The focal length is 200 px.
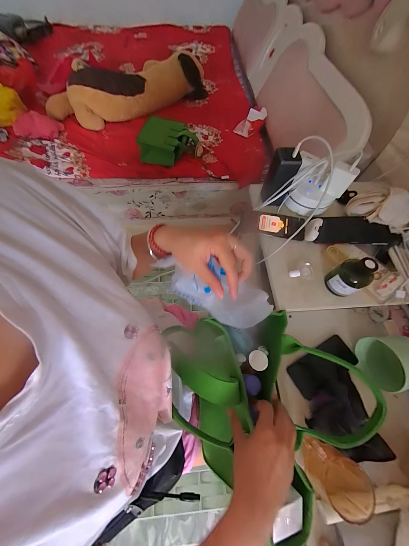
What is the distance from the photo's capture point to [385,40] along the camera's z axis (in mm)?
621

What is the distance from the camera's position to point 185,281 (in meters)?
0.288

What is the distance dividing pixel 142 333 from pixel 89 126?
1.368 metres

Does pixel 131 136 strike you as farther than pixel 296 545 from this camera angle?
Yes

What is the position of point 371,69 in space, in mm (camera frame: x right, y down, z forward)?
(639, -778, 749)

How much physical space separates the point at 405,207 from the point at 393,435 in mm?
487

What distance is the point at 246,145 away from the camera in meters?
1.011

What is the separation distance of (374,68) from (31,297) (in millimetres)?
1245

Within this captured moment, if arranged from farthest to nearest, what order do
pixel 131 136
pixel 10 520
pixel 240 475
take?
1. pixel 131 136
2. pixel 240 475
3. pixel 10 520

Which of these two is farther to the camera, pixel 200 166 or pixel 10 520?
pixel 200 166

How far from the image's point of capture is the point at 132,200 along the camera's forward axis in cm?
99.9

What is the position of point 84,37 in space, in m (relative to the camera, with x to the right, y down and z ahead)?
(-1.063, -2.079, 1.729)

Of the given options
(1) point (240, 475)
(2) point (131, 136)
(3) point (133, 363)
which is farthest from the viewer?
(2) point (131, 136)

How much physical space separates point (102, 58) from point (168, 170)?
153.0cm

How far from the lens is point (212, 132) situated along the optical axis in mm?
1068

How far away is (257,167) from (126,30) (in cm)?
195.8

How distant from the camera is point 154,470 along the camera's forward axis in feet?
1.079

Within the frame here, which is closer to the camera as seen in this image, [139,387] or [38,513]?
[38,513]

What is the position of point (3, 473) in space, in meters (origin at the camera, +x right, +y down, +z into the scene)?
(-0.125, 0.125, 0.122)

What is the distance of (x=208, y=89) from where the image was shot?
4.362 feet

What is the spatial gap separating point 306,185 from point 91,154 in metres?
1.028

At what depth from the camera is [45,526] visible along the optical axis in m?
0.126

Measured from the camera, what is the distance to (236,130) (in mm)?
1050
